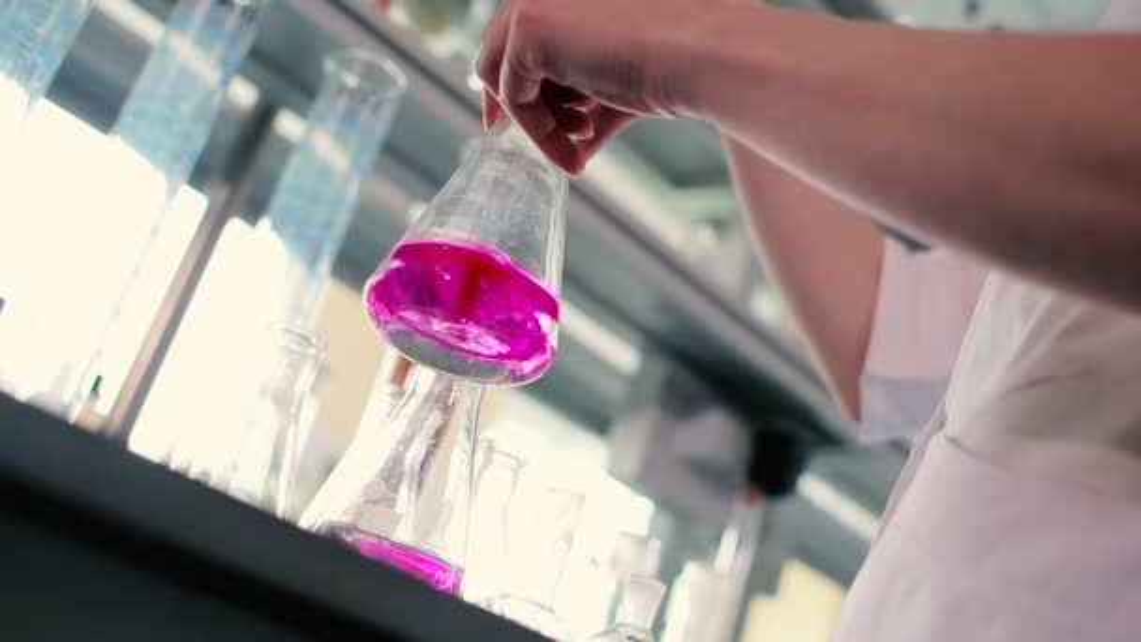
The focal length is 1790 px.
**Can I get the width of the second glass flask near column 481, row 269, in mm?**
77 mm

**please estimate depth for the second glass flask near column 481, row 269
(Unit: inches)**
About 32.2 in.

